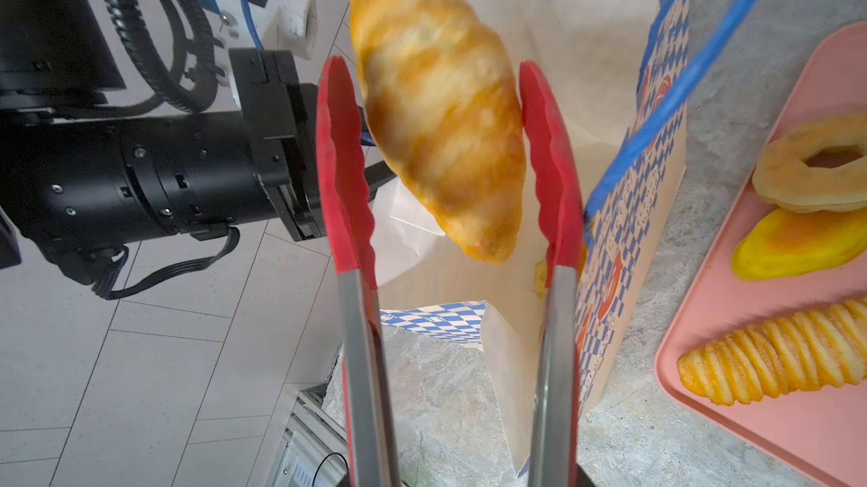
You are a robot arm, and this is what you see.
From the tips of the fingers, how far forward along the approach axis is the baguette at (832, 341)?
16.2 centimetres

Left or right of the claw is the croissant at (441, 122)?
left

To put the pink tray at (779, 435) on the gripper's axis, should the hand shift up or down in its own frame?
down

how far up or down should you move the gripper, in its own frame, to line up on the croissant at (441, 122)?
up: 8.2 centimetres

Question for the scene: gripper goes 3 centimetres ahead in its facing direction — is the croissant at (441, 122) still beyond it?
yes

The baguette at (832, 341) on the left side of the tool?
no

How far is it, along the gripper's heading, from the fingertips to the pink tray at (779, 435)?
15.2 centimetres

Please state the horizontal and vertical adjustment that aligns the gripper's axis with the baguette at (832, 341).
right: 29.2 centimetres, down: 7.0 centimetres

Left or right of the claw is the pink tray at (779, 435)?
right

